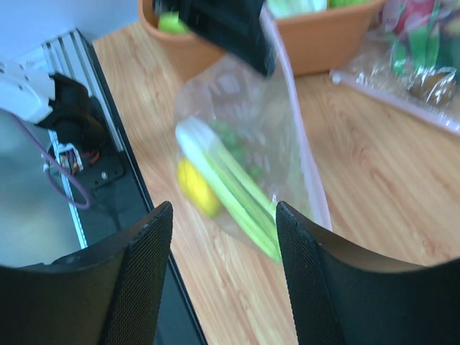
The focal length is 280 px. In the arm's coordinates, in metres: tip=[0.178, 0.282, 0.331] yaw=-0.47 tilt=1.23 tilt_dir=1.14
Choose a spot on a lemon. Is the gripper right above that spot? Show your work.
Lemon: at (195, 188)
Spot straight below the gripper: (249, 255)
Gap right in the image: about -0.076 m
Gap up in the image: about 0.095 m
Image right, in the arm's axes = (cos(yaw), sin(yaw)) = (cos(-0.47), sin(-0.47)) = (0.892, -0.453)
Image up, in the arm's axes = (-sin(yaw), cos(yaw)) = (0.453, 0.892)
Move = gap right * image right + gap up * image up = -0.076 * (0.892, -0.453) + 0.095 * (0.453, 0.892) = (-0.025, 0.119) m
Goal = tip + move = (0.178, 0.282) + (-0.025, 0.119) = (0.153, 0.401) m
Distance to move = sqrt((-0.025)^2 + 0.119^2) = 0.122 m
Lined up (within 0.02 m)? 0.122 >= 0.02, so no
